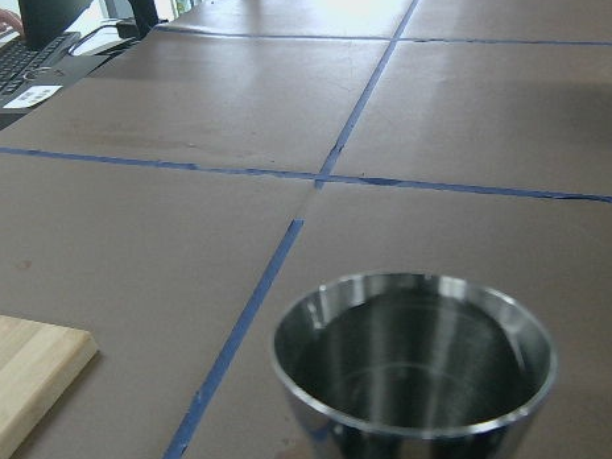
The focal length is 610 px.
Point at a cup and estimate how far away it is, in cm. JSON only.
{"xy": [417, 377], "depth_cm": 12.3}
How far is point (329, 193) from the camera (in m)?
0.558
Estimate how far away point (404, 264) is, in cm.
46.6
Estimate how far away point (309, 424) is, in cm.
9.0
